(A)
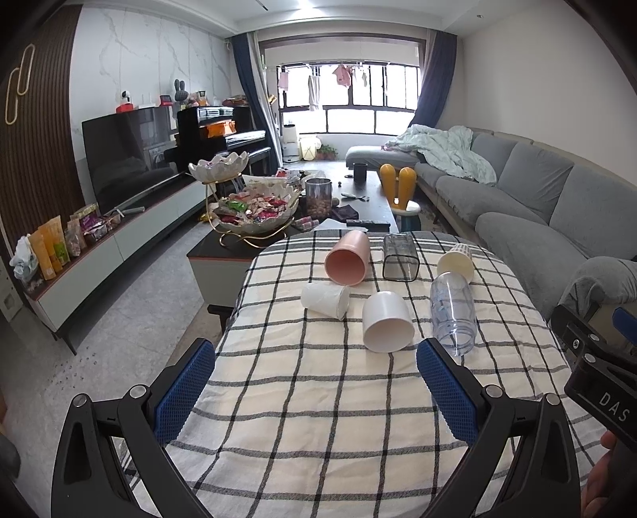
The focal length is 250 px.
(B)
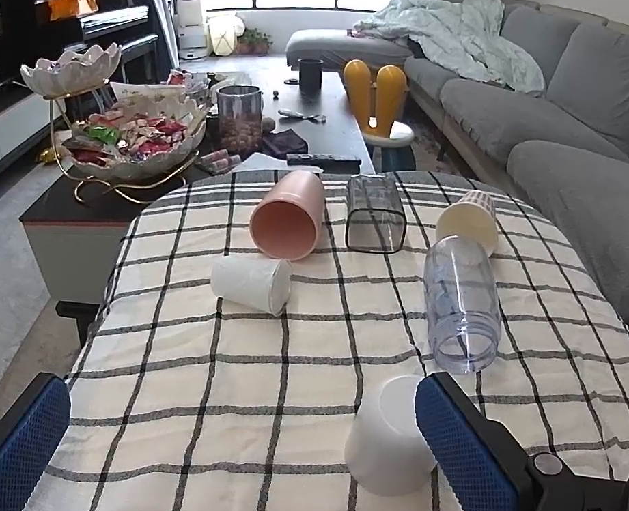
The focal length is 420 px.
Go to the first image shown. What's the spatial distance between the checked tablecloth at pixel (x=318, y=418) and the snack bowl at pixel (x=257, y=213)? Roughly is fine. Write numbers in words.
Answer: six hundred thirty-two millimetres
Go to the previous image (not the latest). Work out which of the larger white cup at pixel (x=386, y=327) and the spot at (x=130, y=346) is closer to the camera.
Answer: the larger white cup at pixel (x=386, y=327)
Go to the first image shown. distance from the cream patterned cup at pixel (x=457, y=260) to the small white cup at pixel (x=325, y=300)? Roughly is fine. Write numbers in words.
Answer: two hundred fifty-one millimetres
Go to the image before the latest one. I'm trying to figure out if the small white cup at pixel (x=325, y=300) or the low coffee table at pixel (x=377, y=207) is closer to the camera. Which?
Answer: the small white cup
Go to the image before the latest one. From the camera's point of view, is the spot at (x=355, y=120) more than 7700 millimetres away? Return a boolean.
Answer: false
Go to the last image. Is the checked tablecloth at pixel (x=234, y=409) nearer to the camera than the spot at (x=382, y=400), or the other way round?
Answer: the spot at (x=382, y=400)
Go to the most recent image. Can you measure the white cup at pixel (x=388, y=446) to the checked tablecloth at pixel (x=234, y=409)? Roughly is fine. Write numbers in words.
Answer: one hundred twenty-eight millimetres
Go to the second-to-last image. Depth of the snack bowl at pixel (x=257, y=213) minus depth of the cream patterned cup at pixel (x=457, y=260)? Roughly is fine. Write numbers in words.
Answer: three hundred forty-six millimetres
